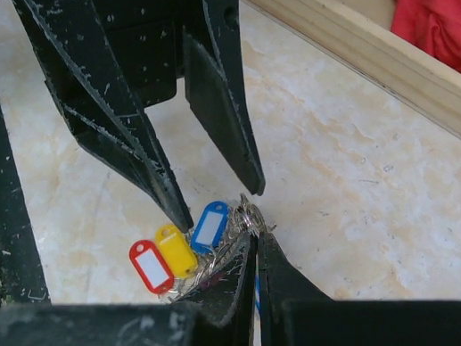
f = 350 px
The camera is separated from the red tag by 28.0 cm.
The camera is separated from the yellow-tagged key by 28.4 cm.
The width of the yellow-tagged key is 2.2 cm.
